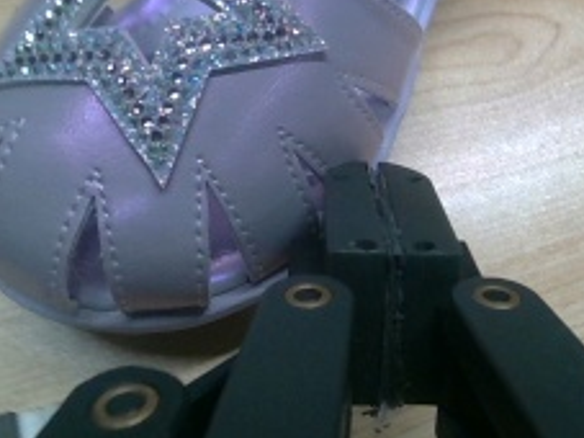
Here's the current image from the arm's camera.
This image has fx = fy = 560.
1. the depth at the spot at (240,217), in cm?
Depth: 9.8 cm.
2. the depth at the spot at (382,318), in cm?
Depth: 8.3 cm.
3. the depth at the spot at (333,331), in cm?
Depth: 6.9 cm.
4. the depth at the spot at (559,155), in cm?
Depth: 13.2 cm.
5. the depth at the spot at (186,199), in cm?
Depth: 9.4 cm.
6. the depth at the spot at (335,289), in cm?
Depth: 7.7 cm.
